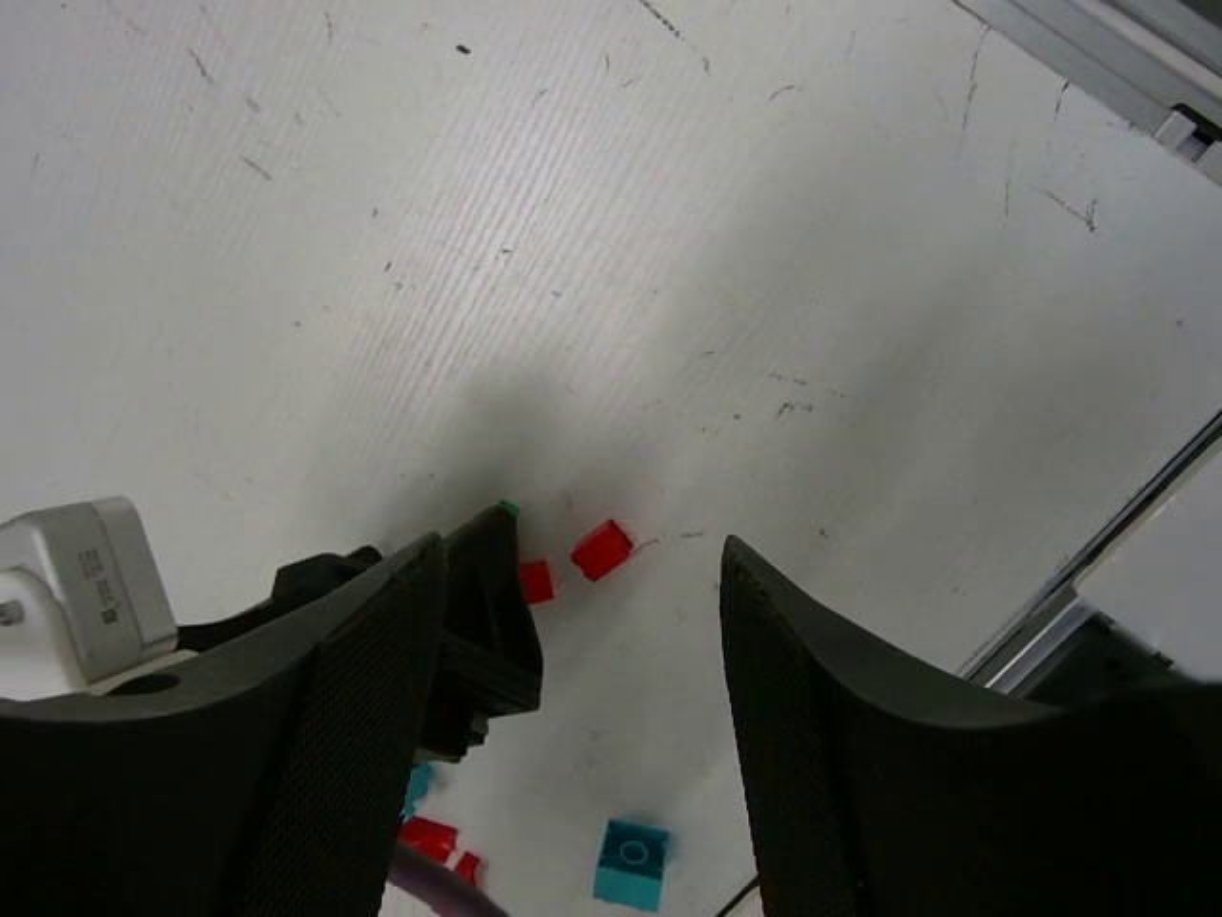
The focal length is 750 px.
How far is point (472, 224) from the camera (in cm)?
30.3
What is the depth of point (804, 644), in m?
0.09
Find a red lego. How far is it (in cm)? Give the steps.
Location: (604, 549)
Endpoints: (583, 568), (625, 531)
Size in pixels = sqrt((625 - 583)^2 + (568 - 531)^2) = 56 px
Real size ≈ 2.4 cm
Depth = focal length * real size / size in pixels = 750 * 2.4 / 56 = 32.1 cm
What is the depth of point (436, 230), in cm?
30.6
